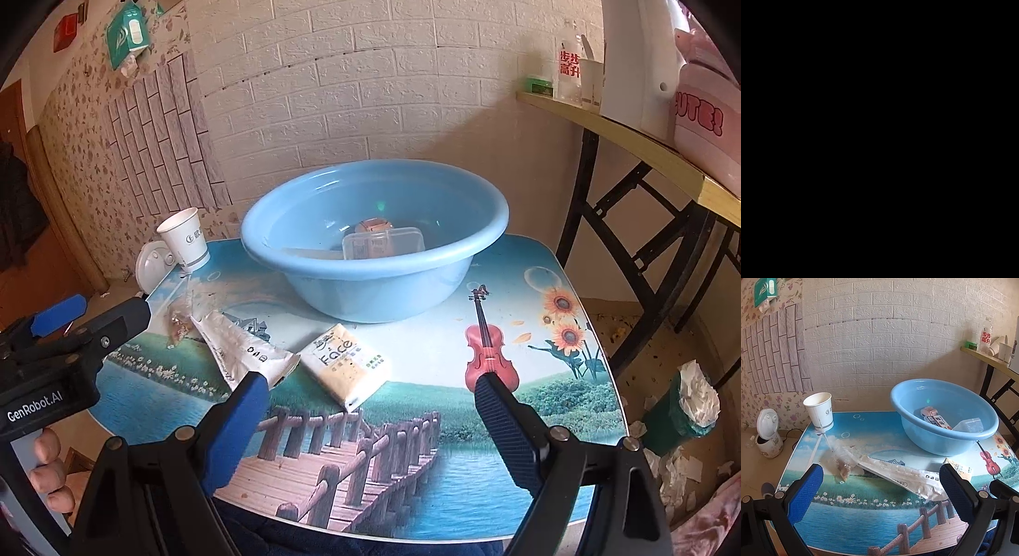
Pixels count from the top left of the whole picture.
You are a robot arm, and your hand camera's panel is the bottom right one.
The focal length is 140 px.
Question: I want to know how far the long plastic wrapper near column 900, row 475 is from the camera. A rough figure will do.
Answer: about 204 mm

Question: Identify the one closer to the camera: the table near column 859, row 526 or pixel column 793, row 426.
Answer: the table near column 859, row 526

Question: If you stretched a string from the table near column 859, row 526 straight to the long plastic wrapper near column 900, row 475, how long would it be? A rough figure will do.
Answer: about 105 mm

